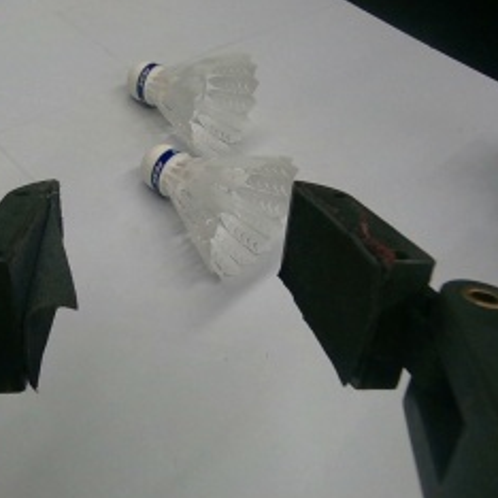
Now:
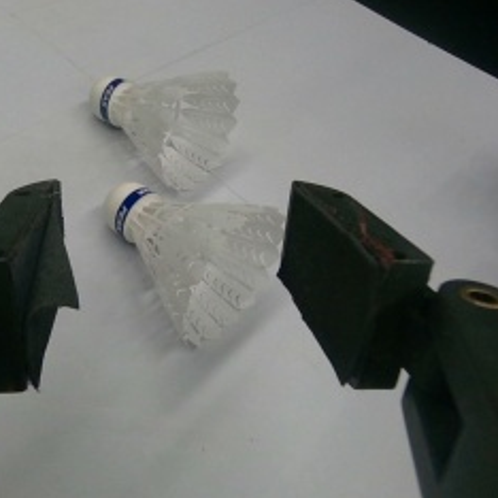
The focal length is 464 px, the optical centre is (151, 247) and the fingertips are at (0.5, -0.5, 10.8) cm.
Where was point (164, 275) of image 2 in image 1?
[193, 223]
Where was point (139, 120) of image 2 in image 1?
[170, 99]
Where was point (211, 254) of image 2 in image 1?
[233, 207]
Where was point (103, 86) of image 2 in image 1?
[139, 69]
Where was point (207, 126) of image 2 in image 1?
[230, 106]
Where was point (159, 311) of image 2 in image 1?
[189, 251]
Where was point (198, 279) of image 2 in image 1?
[221, 228]
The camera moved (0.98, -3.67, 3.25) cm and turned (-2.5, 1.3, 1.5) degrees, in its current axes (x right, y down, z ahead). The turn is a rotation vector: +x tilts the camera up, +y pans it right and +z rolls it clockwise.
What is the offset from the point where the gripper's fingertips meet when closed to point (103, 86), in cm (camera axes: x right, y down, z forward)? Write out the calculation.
Same point in image 1: (139, 69)
Lens distortion: small
Corrected for the turn = (139, 69) rotated by (2.5, -1.3, -1.5) degrees = (123, 46)
Shift in y = 46 - 86 = -40 px
Pixels from centre = 46 - 247 = -201 px
Depth = (focal length * move down - pixels from centre * move ahead) / shift = (464 * (-3.67) - (-201) * 3.25) / (-40) = (-1702.88 - (-653.25)) / (-40) = -1049.63 / (-40) = 26.2 cm
Right of the camera = (x - centre x) * depth / focal length = (103 - 151) * 26.2 / 464 = -2.7 cm
Down from the camera = (y - centre y) * depth / focal length = (86 - 247) * 26.2 / 464 = -9.1 cm
From the fingertips = (right, down, depth) - fingertips = (-2.7, -9.1, 26.2) - (0.5, -0.5, 10.8) = (-3.2, -8.6, 15.4) cm
Is that point where the fingertips would close? no
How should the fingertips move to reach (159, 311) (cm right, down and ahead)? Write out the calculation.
Same point in image 1: (189, 251)
Lens distortion: small
Corrected for the turn = (189, 251) rotated by (2.5, -1.3, -1.5) degrees = (178, 230)
Shift in y = 230 - 311 = -81 px
Pixels from centre = 230 - 247 = -17 px
Depth = (focal length * move down - pixels from centre * move ahead) / shift = (464 * (-3.67) - (-17) * 3.25) / (-81) = (-1702.88 - (-55.25)) / (-81) = -1647.63 / (-81) = 20.3 cm
Right of the camera = (x - centre x) * depth / focal length = (159 - 151) * 20.3 / 464 = 0.4 cm
Down from the camera = (y - centre y) * depth / focal length = (311 - 247) * 20.3 / 464 = 2.8 cm
From the fingertips = (right, down, depth) - fingertips = (0.4, 2.8, 20.3) - (0.5, -0.5, 10.8) = (-0.1, 3.3, 9.5) cm
Is that point where the fingertips would close? no
